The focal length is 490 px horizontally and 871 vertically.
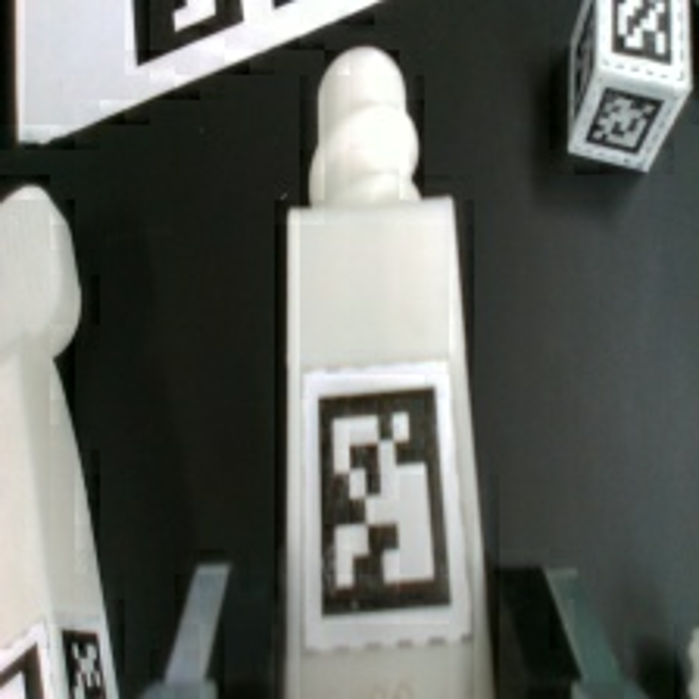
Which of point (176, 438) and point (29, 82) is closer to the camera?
point (176, 438)

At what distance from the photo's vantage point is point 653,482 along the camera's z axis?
0.547 feet

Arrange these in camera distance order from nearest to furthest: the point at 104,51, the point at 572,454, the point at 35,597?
the point at 35,597 < the point at 572,454 < the point at 104,51

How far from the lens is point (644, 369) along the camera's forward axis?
0.573 feet

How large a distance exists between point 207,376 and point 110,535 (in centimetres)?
4.5

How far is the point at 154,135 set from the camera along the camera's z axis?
0.204 metres

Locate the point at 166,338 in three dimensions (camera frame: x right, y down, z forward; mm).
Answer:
(-71, -1, 186)

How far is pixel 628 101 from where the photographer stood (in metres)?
0.174

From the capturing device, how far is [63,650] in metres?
0.140

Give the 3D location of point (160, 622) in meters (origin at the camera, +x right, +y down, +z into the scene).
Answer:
(-0.065, 0.053, 0.166)

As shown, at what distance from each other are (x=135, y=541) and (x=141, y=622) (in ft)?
0.052

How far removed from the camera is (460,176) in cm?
19.3

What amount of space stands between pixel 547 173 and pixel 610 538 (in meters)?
0.079

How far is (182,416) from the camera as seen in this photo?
180 millimetres

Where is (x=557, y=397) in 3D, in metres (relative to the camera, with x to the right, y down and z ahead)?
(0.071, 0.011, 0.174)

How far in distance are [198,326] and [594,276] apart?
14.8cm

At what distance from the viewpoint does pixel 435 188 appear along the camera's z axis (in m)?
0.193

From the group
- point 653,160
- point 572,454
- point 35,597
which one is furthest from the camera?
point 653,160

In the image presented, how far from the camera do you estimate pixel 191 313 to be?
18.8 cm

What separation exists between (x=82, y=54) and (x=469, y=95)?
0.542 feet

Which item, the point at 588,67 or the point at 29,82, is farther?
the point at 29,82

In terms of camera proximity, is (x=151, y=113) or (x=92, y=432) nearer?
(x=92, y=432)

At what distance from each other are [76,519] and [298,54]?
13.0cm
